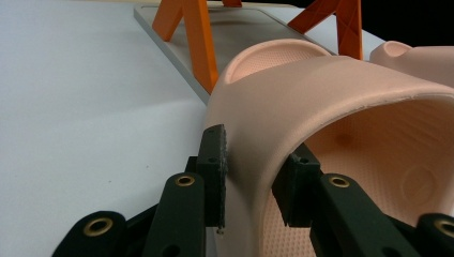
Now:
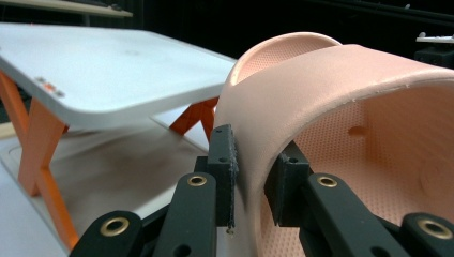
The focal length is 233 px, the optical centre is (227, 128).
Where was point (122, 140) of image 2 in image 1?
[240, 24]
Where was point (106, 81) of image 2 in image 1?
out of view
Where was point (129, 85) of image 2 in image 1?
out of view
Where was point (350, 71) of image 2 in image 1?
moved
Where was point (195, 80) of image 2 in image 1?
out of view
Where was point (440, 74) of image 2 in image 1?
moved
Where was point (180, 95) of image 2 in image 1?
out of view
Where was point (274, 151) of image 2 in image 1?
moved
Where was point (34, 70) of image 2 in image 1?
out of view
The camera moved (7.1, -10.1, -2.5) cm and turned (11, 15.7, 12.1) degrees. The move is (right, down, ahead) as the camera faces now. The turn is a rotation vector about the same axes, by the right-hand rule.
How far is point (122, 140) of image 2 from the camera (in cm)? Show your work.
Same point in image 1: (240, 24)
Lens distortion: small
Without the rotation = (240, 24) rotated by (-11, -15.7, -12.1) degrees = (160, 78)
Parallax in y = 78 - 140 = -62 px
Pixels from centre = 78 - 128 = -50 px
Depth = (focal length · move down - pixels from centre · move ahead) / parallax = (233 · (-10.1) - (-50) · (-2.5)) / (-62) = (-2353.3 - 125) / (-62) = -2478.3 / (-62) = 40.0 cm
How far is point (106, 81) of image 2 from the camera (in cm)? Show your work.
Same point in image 1: out of view, so can't triangulate
Depth ≈ 18.0 cm
